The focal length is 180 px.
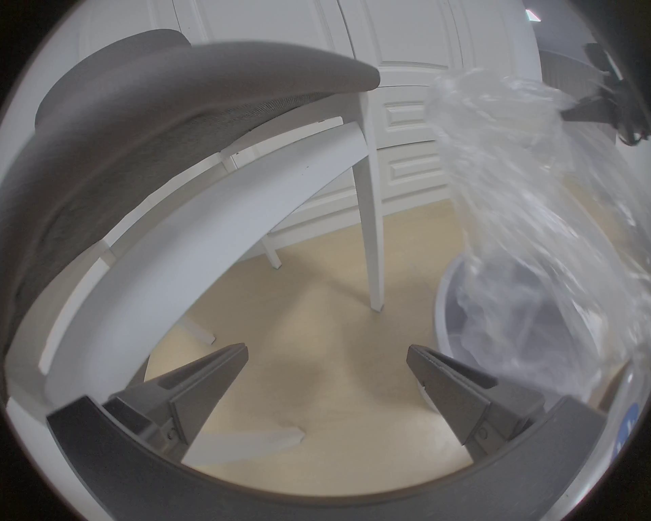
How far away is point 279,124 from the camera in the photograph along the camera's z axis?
20.0 cm

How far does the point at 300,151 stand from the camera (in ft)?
0.333

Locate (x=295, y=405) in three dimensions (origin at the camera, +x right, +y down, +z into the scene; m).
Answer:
(-0.061, 0.299, 0.298)

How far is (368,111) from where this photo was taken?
0.488 ft

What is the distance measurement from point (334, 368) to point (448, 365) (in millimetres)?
333

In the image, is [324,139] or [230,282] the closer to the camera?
[324,139]

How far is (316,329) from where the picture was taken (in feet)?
1.359

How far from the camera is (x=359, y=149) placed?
0.511 feet

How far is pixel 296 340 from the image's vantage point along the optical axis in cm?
40.4

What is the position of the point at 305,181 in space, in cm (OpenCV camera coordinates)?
(-1.3, -5.2, 10.9)

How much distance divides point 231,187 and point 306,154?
0.188 ft

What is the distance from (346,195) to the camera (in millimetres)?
574

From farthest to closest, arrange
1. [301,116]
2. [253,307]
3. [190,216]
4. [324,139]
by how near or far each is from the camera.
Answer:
[253,307] > [301,116] > [324,139] > [190,216]

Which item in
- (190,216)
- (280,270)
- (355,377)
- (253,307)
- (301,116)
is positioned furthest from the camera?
(280,270)

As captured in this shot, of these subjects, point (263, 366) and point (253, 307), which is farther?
point (253, 307)

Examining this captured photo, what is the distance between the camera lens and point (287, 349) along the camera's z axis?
1.288 feet

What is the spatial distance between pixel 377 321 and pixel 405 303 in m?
0.083

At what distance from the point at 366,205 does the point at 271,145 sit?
378 mm

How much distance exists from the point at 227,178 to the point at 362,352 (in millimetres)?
386

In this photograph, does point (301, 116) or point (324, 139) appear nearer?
point (324, 139)

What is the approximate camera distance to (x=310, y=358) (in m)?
0.367

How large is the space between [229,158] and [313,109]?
0.293 metres

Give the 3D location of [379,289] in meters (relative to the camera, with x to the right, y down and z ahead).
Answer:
(0.110, 0.056, 0.344)
